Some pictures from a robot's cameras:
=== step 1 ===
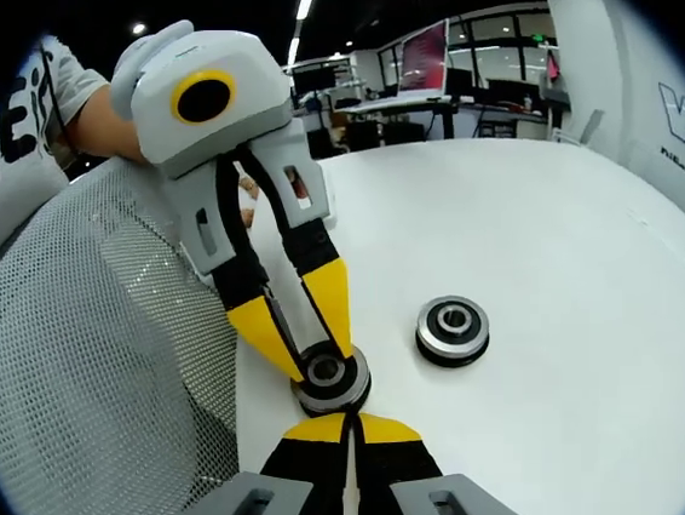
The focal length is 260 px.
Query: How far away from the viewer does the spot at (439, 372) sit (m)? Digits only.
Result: 0.13
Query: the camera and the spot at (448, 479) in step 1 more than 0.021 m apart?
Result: yes
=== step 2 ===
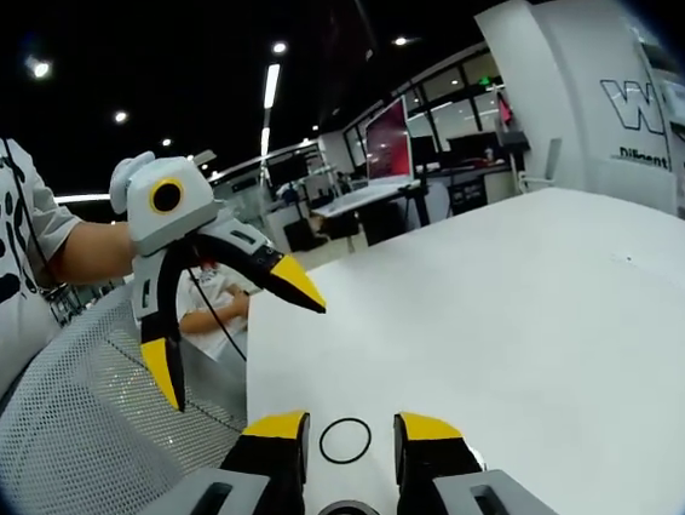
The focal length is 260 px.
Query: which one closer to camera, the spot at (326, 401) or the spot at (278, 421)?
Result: spot at (278, 421)
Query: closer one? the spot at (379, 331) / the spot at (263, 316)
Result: spot at (379, 331)
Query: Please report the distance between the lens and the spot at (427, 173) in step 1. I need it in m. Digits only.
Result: 0.37
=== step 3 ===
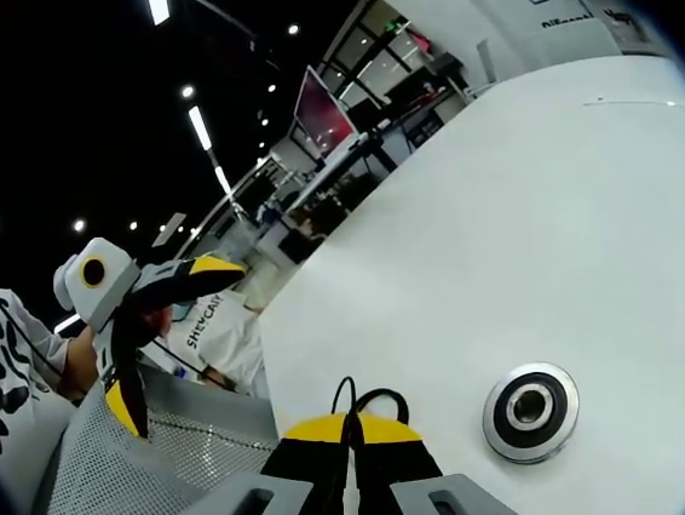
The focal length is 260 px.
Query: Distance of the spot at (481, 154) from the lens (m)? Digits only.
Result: 0.32
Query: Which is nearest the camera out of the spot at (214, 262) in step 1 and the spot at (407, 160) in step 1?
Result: spot at (214, 262) in step 1
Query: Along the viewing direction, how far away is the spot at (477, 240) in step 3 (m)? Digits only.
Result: 0.20
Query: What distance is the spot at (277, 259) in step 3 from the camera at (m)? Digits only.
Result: 3.55
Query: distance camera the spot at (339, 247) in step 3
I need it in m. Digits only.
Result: 0.45
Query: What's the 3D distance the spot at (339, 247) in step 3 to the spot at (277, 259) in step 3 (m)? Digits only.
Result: 3.23
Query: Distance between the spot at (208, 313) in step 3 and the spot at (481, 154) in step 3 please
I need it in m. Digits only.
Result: 0.96
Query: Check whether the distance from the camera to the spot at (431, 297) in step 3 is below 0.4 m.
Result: yes
